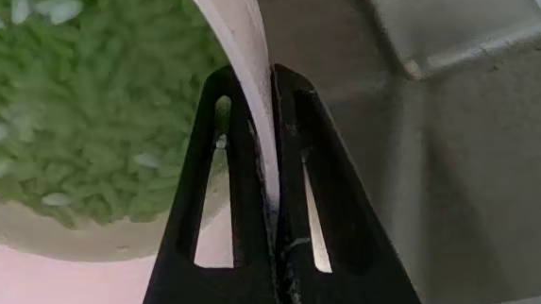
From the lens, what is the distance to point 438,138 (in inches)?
14.25

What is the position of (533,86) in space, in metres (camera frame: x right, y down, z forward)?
(0.148, -0.038, 0.358)

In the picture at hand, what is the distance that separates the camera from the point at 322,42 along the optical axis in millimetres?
402

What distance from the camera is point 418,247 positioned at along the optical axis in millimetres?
299

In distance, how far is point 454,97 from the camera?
1.265ft

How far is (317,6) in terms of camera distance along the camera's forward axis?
391 mm

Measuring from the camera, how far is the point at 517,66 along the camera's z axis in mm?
379

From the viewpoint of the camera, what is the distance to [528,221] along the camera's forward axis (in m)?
0.289

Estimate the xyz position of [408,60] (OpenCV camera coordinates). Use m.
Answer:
(0.090, -0.061, 0.411)

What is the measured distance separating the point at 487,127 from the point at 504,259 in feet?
0.316

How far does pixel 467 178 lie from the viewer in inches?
12.84

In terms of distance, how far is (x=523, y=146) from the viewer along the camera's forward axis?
326 millimetres

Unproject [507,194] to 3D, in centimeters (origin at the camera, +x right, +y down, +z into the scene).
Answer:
(11.3, 2.0, 30.6)
